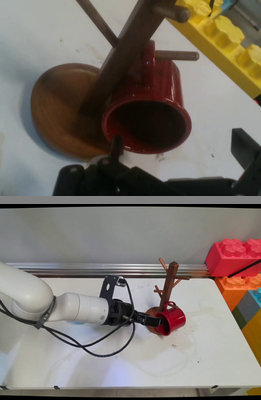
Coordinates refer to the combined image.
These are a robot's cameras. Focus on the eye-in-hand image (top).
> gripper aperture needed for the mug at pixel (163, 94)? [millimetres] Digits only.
91
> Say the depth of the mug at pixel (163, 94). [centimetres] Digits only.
24
